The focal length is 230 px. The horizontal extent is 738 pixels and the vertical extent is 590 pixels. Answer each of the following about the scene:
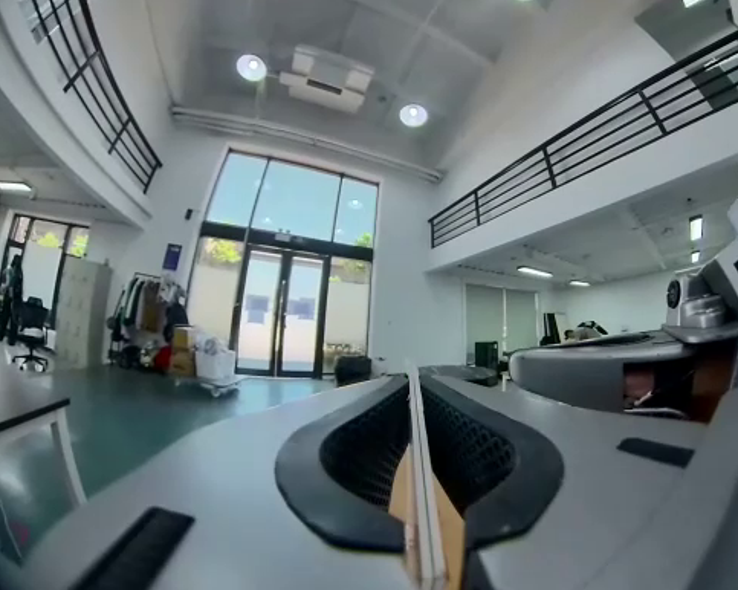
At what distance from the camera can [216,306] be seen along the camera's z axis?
149.32 inches

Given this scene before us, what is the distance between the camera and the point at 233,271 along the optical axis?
3.93m

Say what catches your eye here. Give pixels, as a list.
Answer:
- thin white card [422, 488]

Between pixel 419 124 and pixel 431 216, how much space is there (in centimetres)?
208.7

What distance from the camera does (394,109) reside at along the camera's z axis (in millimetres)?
3947

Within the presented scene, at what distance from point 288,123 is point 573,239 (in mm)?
5660

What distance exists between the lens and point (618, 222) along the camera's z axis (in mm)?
1910

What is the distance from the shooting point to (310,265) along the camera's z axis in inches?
172.49

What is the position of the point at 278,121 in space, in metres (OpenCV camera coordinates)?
(-1.934, -3.373, 3.834)

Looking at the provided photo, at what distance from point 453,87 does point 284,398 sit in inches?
239.72

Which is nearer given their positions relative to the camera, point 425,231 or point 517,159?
point 517,159

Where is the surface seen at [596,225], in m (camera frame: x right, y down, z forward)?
(3.064, -0.887, 2.140)

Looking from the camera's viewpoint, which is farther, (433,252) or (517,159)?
(433,252)

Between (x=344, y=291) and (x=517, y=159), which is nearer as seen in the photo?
(x=517, y=159)

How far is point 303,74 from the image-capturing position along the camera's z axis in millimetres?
2844

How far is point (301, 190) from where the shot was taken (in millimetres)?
4410

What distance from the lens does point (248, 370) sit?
12.684 ft

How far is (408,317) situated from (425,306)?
1.471 ft
